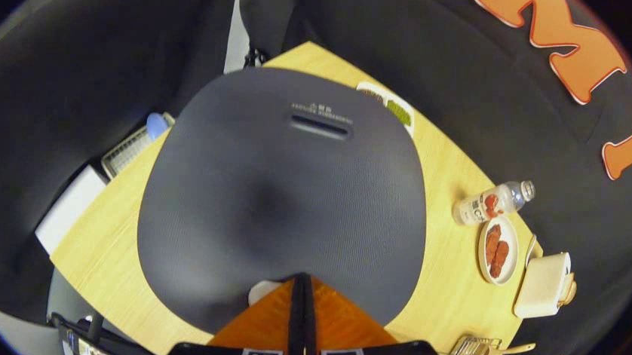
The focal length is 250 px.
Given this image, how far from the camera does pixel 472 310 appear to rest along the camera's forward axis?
0.37m

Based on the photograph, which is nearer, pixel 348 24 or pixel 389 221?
pixel 389 221

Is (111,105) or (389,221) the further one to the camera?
(111,105)

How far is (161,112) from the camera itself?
88.7 cm

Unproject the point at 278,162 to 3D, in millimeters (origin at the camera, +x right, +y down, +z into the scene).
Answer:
(-26, -12, 165)

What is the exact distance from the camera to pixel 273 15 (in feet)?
2.27

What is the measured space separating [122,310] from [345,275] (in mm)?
344

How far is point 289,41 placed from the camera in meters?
0.76

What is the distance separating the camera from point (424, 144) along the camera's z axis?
51.9 centimetres

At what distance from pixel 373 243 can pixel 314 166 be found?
0.243 feet

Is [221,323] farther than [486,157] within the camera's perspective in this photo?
No

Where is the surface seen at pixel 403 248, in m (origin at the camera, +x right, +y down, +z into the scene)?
(0.065, 0.059, 0.163)

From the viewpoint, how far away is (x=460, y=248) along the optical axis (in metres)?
0.42

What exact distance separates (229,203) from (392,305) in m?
0.14

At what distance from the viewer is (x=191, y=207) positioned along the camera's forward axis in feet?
0.45

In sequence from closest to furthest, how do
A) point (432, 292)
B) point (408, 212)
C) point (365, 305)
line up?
point (365, 305) → point (408, 212) → point (432, 292)

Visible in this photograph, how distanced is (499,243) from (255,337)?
605 mm

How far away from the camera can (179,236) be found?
0.417ft

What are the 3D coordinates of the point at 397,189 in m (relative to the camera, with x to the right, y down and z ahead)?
(0.065, 0.010, 0.182)

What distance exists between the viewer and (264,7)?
66.1 cm

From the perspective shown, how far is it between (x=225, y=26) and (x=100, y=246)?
957mm

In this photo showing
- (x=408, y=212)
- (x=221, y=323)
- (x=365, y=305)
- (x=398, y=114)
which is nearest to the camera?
(x=221, y=323)

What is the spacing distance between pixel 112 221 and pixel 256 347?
358 mm
